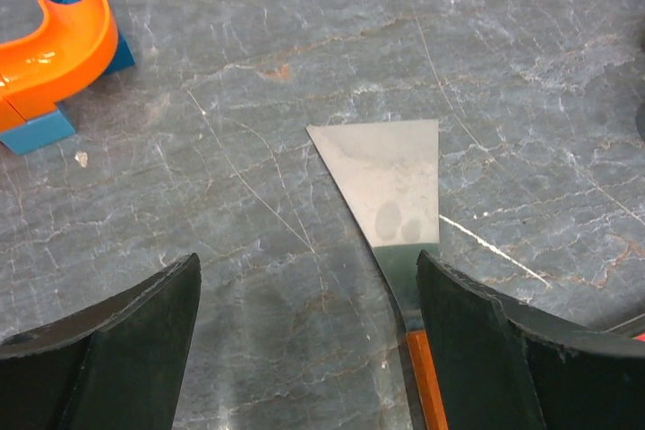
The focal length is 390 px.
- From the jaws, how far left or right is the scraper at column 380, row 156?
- For the scraper at column 380, row 156: 0.040 meters right.
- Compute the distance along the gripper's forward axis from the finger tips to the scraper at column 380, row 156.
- 0.092 meters or so.
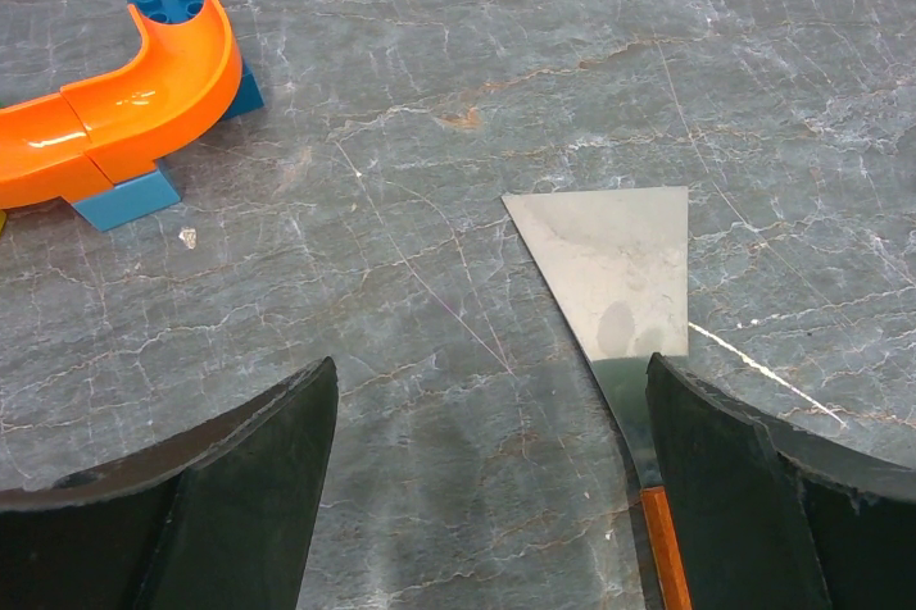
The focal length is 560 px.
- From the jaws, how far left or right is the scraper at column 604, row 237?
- For the scraper at column 604, row 237: 0.045 meters right.
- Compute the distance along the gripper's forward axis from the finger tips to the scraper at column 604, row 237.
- 0.088 meters or so.
